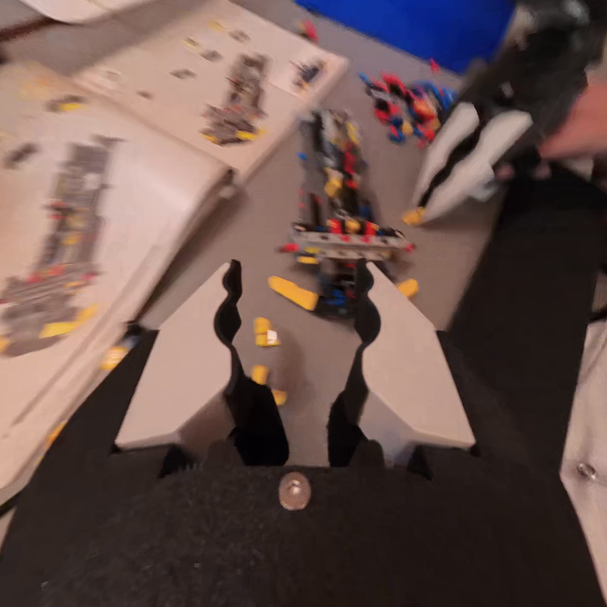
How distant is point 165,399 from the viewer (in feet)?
0.230

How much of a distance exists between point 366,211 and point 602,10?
0.652 feet

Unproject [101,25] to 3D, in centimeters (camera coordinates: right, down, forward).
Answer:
(-22.2, -30.5, 29.5)

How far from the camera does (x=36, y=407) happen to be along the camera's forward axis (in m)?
0.163

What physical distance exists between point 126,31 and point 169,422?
0.436 meters

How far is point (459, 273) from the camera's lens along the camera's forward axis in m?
0.261

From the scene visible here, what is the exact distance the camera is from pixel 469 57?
0.371 metres

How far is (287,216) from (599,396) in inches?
11.91

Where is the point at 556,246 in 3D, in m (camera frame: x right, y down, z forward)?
(0.239, -0.055, 0.268)

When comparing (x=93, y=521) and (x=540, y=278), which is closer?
(x=93, y=521)

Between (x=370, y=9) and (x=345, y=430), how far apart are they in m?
0.512

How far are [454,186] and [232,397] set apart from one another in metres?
0.259

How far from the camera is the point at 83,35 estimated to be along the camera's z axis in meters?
0.283

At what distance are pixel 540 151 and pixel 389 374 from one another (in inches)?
10.85

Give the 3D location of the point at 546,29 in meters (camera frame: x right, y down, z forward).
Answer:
(0.185, -0.210, 0.212)

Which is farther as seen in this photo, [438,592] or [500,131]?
[500,131]

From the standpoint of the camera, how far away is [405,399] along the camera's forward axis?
0.071 meters

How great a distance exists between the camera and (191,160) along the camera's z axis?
0.210 meters

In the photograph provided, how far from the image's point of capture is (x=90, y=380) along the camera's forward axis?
17.4 cm

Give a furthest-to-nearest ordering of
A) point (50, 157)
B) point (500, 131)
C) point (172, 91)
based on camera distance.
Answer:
point (172, 91), point (500, 131), point (50, 157)

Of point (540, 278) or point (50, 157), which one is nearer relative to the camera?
point (50, 157)

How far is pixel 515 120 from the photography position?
0.217m

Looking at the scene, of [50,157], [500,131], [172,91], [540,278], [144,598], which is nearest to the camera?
[144,598]
